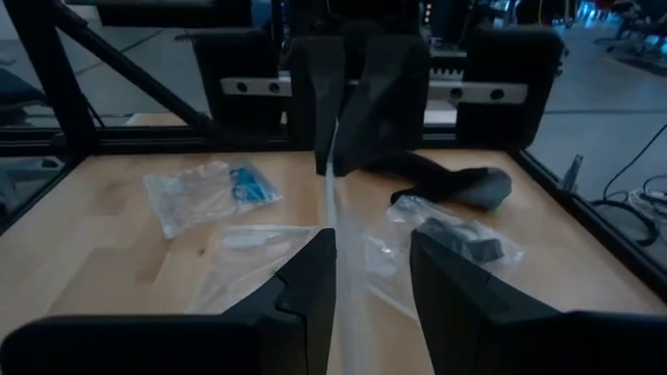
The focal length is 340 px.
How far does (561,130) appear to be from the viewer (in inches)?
96.34

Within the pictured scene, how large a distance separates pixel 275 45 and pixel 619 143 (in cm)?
287.4

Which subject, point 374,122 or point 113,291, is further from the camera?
point 113,291

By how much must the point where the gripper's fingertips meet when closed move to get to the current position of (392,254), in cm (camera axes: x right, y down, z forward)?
(5.2, 5.5, 27.0)

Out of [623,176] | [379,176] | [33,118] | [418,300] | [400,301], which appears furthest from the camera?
[623,176]

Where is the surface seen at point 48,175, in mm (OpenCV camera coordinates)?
(-454, -21, 528)

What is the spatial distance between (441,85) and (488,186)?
1.000ft

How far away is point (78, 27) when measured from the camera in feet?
1.510

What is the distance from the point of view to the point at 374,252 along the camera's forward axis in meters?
0.379

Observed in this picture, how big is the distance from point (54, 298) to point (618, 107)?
3762 millimetres

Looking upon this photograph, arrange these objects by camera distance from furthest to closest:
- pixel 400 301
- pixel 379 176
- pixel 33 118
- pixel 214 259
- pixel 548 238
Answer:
pixel 33 118 → pixel 379 176 → pixel 548 238 → pixel 214 259 → pixel 400 301

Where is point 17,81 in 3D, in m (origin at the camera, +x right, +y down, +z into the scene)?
(-1.278, -0.427, 1.344)

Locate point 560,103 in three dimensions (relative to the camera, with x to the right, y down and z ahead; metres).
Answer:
(1.944, -0.739, 2.923)

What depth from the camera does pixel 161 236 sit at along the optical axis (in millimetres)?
397

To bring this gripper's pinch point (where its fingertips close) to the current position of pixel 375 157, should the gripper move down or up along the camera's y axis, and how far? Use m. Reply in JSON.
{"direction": "up", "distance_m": 0.032}

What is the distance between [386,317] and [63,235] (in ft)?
1.252

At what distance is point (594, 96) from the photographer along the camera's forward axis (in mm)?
3094

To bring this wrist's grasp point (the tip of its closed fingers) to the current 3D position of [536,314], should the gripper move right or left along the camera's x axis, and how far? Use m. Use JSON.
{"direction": "right", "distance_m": 0.023}

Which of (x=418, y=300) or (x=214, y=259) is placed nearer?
(x=418, y=300)

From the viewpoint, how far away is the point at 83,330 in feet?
0.119

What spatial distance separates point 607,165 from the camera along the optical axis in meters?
2.033

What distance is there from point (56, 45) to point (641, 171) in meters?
2.660

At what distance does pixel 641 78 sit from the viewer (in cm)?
355.1

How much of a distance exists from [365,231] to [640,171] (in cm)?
236.0

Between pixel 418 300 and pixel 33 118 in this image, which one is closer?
pixel 418 300

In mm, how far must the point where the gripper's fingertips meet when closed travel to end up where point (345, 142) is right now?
41

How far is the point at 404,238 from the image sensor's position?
40.1 centimetres
